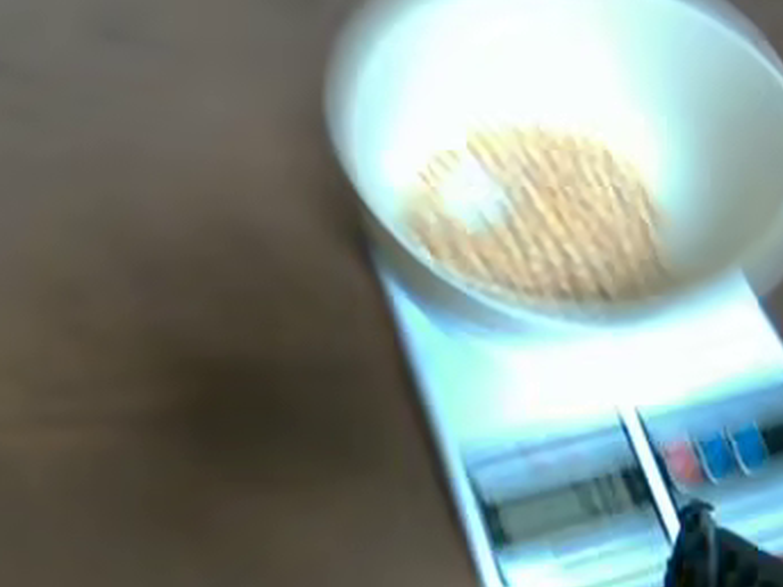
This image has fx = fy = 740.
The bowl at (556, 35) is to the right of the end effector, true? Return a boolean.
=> True
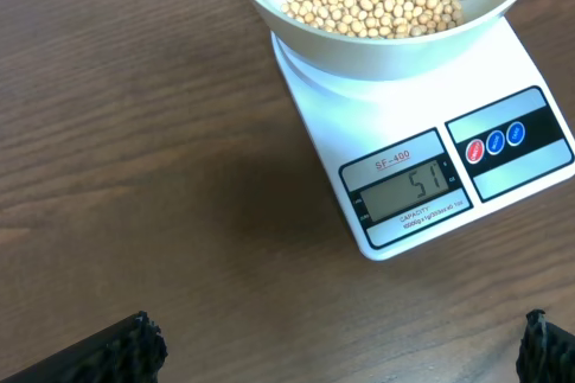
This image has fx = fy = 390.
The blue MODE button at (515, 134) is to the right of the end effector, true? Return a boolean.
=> True
